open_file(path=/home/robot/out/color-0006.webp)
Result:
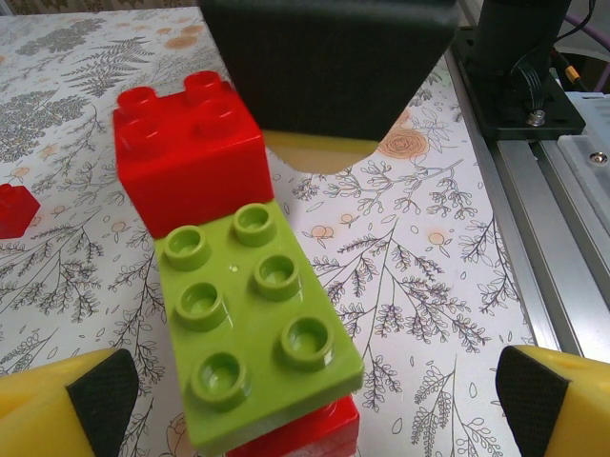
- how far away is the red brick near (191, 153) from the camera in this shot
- approx. 7.8 centimetres
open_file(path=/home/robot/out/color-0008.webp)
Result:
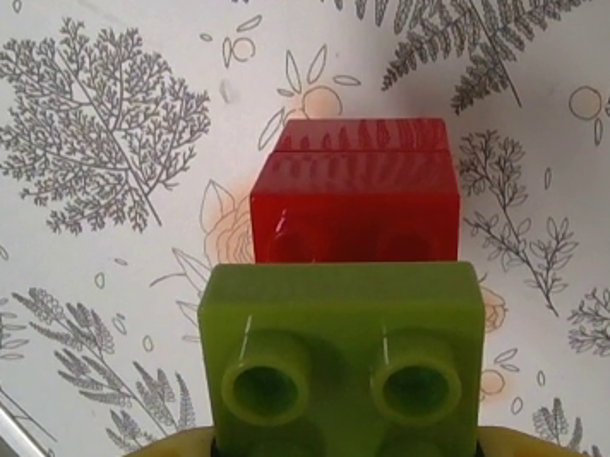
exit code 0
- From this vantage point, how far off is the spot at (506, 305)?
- approx. 19.0 centimetres
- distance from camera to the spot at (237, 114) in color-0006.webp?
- approx. 8.3 centimetres
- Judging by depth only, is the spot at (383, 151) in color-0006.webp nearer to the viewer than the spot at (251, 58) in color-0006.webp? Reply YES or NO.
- NO
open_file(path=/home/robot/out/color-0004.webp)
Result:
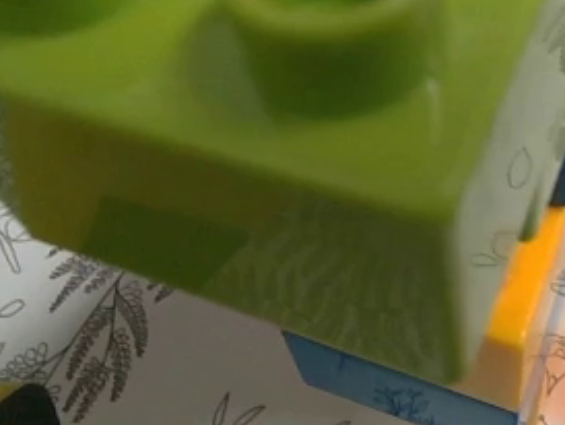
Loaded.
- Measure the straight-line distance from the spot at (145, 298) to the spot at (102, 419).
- approx. 2.6 centimetres
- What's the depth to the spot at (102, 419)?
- approx. 16.6 centimetres
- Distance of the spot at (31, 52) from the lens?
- approx. 4.4 centimetres
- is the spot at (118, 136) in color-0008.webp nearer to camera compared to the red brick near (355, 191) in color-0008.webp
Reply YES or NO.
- NO
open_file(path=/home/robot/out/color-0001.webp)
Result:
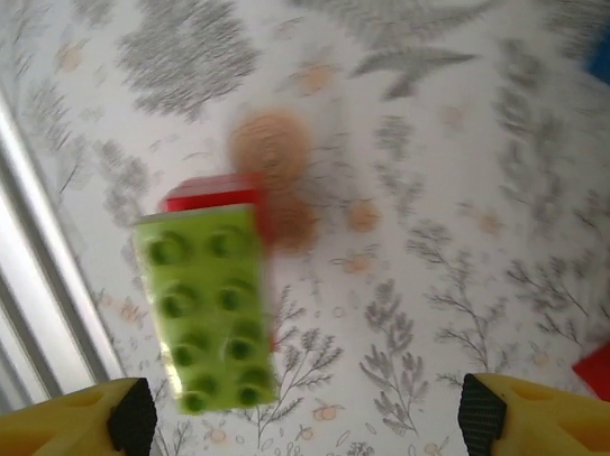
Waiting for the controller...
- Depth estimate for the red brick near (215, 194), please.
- approx. 14.8 centimetres
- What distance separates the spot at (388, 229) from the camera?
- approx. 23.5 centimetres
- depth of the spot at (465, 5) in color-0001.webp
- approx. 20.4 centimetres
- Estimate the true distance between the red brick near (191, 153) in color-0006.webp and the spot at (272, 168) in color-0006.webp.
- approx. 19.8 centimetres
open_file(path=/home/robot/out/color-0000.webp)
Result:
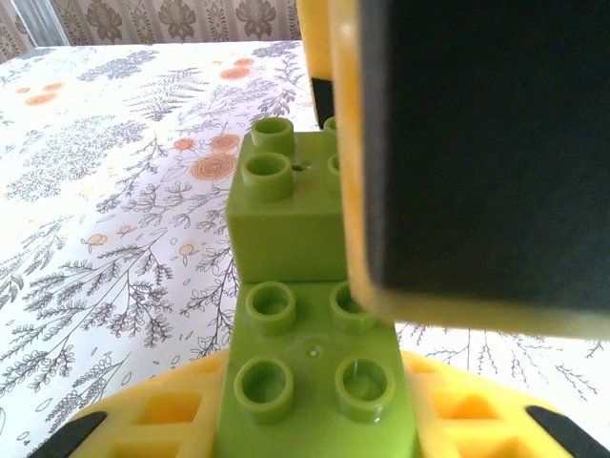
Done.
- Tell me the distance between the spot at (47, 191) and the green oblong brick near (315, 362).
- approx. 32.6 centimetres
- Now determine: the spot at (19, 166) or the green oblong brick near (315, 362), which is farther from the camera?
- the spot at (19, 166)
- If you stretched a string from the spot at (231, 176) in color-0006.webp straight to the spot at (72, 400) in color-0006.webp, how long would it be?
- approx. 5.5 centimetres
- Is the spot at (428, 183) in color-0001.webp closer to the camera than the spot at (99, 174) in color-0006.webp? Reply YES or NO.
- YES
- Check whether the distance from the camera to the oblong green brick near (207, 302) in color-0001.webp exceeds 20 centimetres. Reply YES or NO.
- NO
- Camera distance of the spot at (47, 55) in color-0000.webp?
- approx. 59.3 centimetres
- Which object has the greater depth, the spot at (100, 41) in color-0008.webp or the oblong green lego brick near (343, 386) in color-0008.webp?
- the spot at (100, 41) in color-0008.webp
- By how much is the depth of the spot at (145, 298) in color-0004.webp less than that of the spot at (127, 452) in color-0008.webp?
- 5.2 centimetres
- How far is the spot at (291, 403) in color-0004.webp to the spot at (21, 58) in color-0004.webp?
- approx. 12.4 centimetres
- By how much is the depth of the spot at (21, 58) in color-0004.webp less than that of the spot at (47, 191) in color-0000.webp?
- 25.8 centimetres
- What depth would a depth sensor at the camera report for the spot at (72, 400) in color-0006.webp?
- approx. 7.1 centimetres
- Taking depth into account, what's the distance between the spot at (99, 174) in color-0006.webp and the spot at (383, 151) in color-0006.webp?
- approx. 21.8 centimetres
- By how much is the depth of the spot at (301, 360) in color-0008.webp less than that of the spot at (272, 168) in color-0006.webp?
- 19.9 centimetres
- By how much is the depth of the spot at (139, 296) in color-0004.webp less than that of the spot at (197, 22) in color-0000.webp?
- 45.2 centimetres
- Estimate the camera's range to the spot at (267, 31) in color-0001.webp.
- approx. 20.3 centimetres
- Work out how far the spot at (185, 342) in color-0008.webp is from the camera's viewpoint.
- approx. 20.9 centimetres
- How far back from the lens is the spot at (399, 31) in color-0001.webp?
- approx. 20.6 centimetres
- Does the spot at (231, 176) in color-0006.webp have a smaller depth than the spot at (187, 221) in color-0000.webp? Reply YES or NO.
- YES
